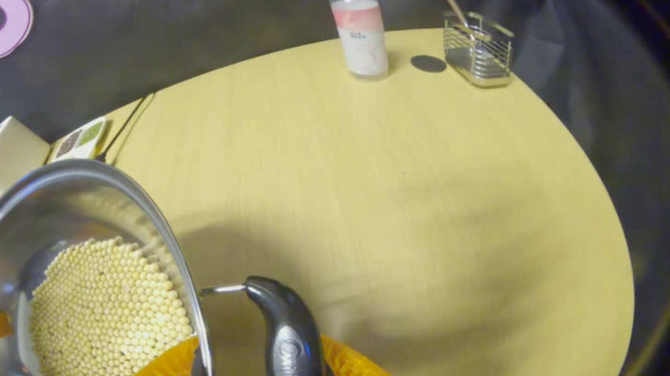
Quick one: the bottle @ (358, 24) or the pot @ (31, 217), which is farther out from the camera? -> the bottle
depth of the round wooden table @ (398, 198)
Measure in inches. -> 11.1 in
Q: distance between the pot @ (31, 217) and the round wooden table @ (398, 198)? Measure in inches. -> 12.8 in
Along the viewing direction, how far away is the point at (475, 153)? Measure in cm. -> 30.3 cm
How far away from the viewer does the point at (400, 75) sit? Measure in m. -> 0.405 m
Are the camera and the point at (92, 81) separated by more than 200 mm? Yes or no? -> yes
